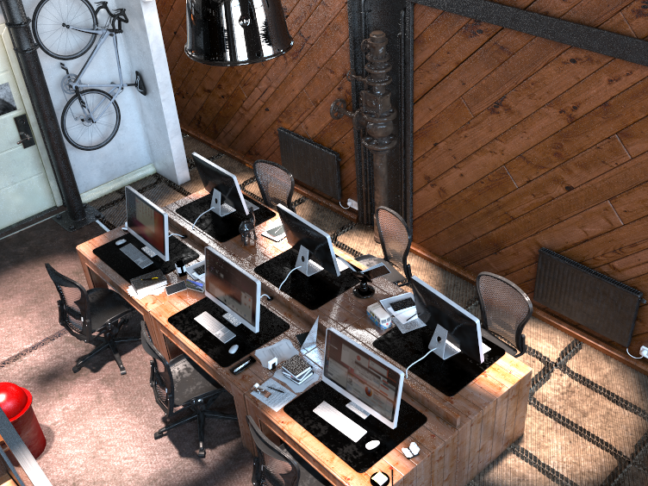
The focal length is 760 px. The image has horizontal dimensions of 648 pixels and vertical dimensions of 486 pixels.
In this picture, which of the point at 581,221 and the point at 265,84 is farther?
the point at 265,84

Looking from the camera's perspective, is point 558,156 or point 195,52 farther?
point 558,156

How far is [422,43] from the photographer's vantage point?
22.9 feet

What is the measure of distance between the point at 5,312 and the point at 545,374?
5.37 meters

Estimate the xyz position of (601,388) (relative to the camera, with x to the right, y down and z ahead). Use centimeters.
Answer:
(242, 127, 652)

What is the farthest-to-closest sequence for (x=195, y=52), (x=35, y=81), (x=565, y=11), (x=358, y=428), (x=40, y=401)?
(x=35, y=81)
(x=40, y=401)
(x=565, y=11)
(x=358, y=428)
(x=195, y=52)

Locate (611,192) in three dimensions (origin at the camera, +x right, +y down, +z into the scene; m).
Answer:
(2.35, -0.41, 6.13)

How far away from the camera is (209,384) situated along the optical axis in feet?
20.5

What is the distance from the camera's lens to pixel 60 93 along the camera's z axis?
29.2ft

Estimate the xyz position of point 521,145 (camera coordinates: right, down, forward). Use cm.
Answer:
(173, -86, 662)

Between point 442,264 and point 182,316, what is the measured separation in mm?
2903

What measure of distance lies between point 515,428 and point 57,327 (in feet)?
14.9

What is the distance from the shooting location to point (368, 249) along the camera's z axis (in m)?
8.44

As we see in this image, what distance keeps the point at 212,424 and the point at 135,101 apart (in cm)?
470

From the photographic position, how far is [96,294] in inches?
287

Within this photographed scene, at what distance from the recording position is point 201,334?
633cm

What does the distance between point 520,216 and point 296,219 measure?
208 centimetres

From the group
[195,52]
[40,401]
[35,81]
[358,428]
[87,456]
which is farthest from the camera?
[35,81]

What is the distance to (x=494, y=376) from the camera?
5.72 meters

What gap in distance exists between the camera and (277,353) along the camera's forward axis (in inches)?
240

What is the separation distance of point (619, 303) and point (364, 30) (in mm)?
3541

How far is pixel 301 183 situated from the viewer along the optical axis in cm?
948

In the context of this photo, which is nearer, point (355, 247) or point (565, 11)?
point (565, 11)
